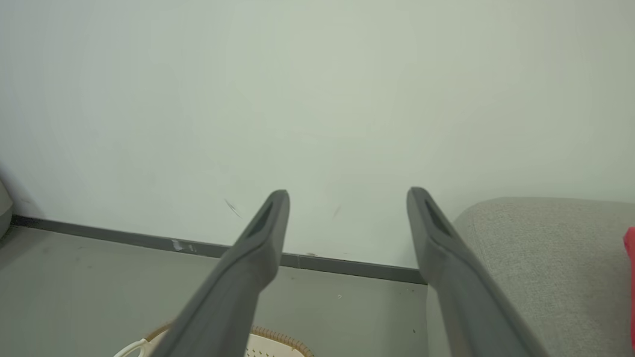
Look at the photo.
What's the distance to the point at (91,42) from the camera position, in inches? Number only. 23.3
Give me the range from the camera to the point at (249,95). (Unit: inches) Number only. 22.1
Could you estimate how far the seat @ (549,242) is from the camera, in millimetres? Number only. 306
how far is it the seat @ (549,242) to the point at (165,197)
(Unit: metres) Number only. 0.783
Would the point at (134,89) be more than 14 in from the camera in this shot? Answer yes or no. yes
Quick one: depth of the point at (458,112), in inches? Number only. 18.7
